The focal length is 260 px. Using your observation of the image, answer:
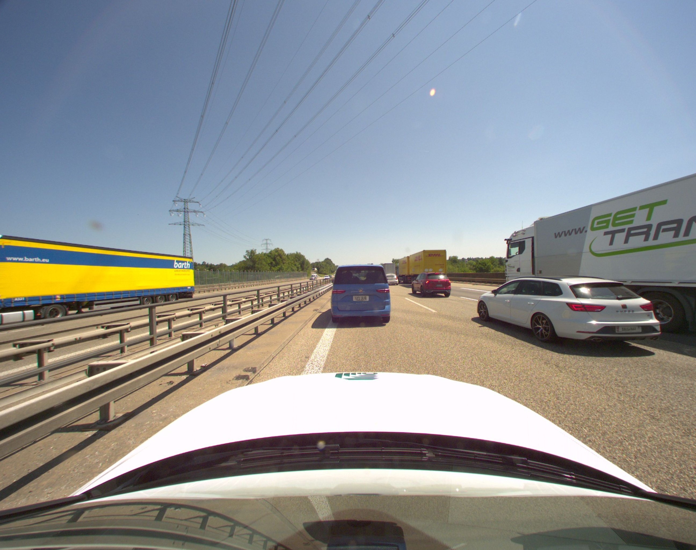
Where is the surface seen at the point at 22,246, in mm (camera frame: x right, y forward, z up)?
(-15351, 12105, 1242)

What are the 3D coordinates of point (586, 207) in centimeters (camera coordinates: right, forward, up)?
(754, 839, 211)

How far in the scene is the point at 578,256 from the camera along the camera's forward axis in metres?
8.71

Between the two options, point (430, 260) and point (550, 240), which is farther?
point (430, 260)

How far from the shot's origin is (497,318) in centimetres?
765

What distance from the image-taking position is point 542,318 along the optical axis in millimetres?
5862

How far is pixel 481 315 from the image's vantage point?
27.7 feet

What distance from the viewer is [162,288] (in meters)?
20.6

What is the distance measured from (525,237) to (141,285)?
23966mm

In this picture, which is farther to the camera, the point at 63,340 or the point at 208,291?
the point at 208,291

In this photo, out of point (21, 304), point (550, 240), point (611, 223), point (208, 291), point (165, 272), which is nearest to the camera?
point (611, 223)

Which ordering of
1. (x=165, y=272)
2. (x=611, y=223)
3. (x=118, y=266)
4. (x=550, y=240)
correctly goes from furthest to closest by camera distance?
(x=165, y=272)
(x=118, y=266)
(x=550, y=240)
(x=611, y=223)

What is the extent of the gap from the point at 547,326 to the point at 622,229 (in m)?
4.47

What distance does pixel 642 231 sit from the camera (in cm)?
681

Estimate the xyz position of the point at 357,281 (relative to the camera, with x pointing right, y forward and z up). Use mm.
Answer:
(135, 7905, -230)

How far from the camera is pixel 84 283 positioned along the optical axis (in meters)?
14.7

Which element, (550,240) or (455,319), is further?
(550,240)

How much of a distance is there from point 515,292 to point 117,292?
71.3 ft

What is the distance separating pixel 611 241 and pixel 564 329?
4.66 meters

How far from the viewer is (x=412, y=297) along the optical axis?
1665cm

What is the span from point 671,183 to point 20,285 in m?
23.6

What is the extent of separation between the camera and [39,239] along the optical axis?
501 inches

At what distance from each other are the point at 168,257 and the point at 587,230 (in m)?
26.3
